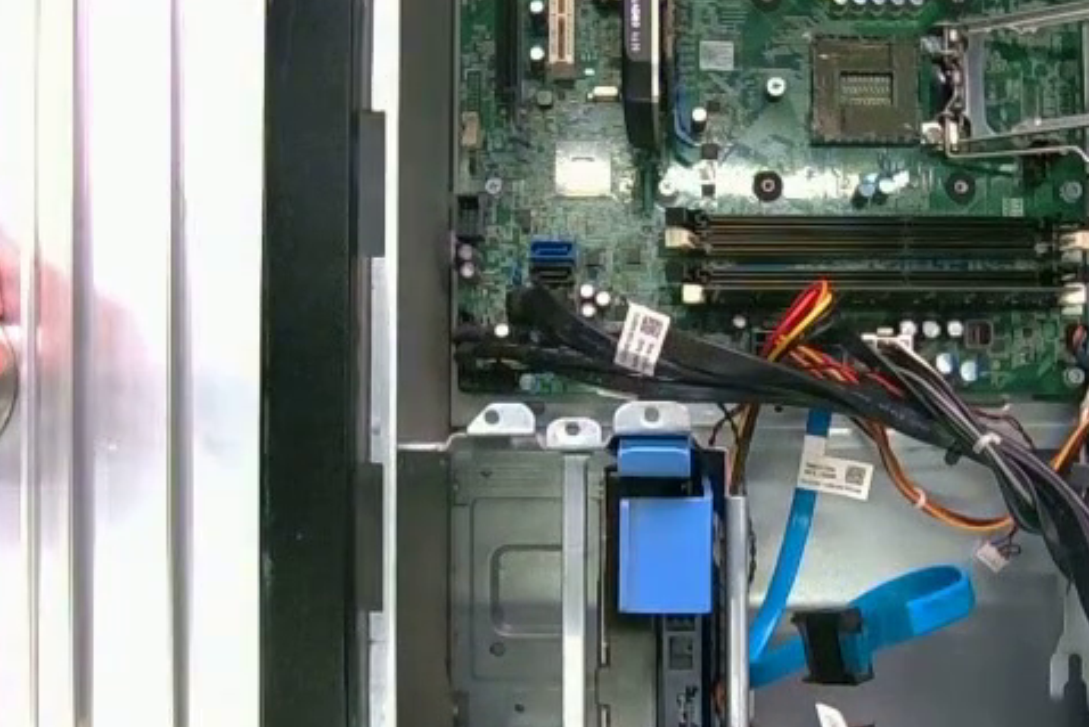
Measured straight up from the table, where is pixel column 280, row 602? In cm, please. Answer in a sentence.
Its height is 17.5cm.
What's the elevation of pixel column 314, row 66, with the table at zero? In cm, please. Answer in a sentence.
It's 17.4cm up.
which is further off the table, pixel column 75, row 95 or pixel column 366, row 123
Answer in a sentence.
It's pixel column 366, row 123.
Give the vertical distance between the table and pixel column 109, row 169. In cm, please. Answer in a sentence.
It's 0.0cm up.
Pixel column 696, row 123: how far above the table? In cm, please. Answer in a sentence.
It's 2.2cm up.
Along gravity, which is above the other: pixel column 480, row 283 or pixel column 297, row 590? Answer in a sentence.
Pixel column 297, row 590 is higher.
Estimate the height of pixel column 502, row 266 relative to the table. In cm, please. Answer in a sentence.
It's 1.7cm up.
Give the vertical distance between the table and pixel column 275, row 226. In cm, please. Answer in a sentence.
Its height is 17.5cm.
